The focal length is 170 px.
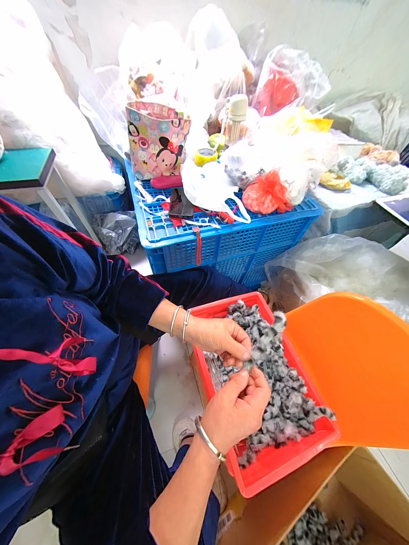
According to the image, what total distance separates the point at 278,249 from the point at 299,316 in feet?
1.18

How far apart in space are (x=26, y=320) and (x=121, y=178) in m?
0.92

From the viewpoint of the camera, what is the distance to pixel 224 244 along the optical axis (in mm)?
609

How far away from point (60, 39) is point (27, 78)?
0.29 meters

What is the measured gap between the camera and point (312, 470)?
441mm

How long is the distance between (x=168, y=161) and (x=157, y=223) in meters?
0.26

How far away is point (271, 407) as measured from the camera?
0.40 meters

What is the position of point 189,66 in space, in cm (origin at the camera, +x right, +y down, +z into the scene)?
(-5.8, -79.1, 66.2)

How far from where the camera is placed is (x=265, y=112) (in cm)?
86.5

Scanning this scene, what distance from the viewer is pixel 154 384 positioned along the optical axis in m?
0.75

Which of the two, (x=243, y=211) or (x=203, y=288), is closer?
(x=243, y=211)

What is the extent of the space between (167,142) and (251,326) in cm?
65.6

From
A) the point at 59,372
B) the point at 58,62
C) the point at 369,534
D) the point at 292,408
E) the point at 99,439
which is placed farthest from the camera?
the point at 58,62

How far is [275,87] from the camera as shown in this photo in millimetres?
828

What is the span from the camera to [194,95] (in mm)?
736

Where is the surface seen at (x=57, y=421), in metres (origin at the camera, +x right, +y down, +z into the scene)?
(-0.168, 0.171, 0.198)

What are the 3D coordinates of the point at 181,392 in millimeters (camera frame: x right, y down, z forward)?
(-96, 500, 721)

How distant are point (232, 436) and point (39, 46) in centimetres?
133.3

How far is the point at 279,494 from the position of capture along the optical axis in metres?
0.44

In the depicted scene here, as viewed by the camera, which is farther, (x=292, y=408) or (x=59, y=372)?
(x=292, y=408)

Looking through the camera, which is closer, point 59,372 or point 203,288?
point 59,372

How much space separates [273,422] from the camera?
39.1 cm

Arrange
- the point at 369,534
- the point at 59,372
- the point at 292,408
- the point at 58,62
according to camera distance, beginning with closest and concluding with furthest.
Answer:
the point at 59,372
the point at 292,408
the point at 369,534
the point at 58,62
